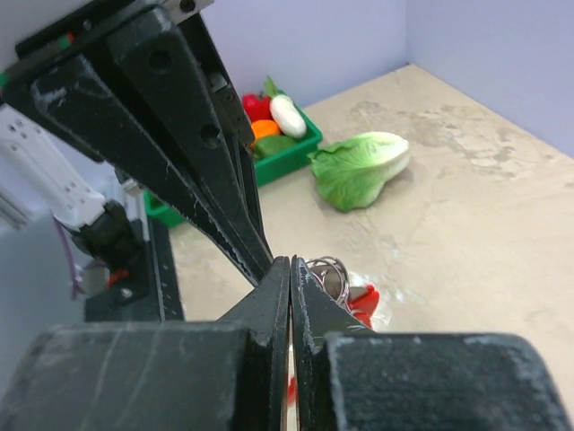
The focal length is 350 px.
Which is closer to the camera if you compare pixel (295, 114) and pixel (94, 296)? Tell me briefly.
pixel (94, 296)
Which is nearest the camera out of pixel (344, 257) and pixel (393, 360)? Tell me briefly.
Should be pixel (393, 360).
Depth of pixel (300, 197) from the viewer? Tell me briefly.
Estimated at 67.9 cm.
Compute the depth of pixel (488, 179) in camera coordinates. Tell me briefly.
Close to 60.8 cm.
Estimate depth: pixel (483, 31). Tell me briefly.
Around 67.0 cm.
